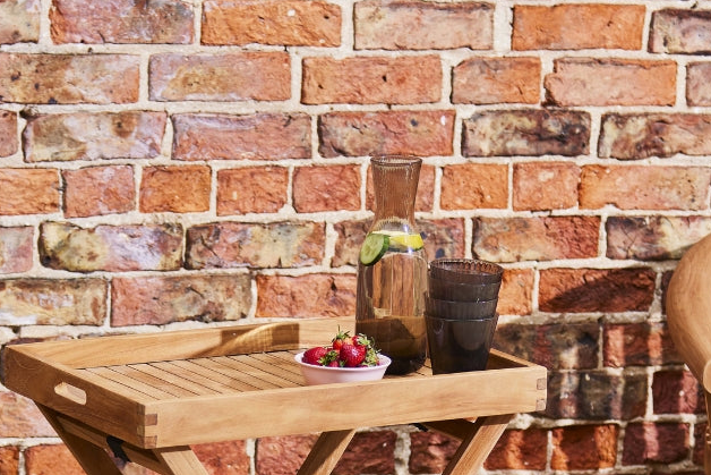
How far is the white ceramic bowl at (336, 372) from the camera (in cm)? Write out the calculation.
Endpoints: (294, 360), (390, 364)
Actual size ≈ 13.3 cm
Size in pixels = √((390 − 294)² + (364 − 360)²) = 96 px
Focal length ≈ 3460 px
Depth = focal length × actual size / size in pixels = 3460 × 13.3 / 96 = 479.4 cm
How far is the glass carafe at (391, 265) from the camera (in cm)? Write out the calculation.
Endpoints: (391, 155), (391, 373)
Actual size ≈ 31.2 cm
Size in pixels = 373 − 155 = 218 px
Depth = focal length × actual size / size in pixels = 3460 × 31.2 / 218 = 495.2 cm
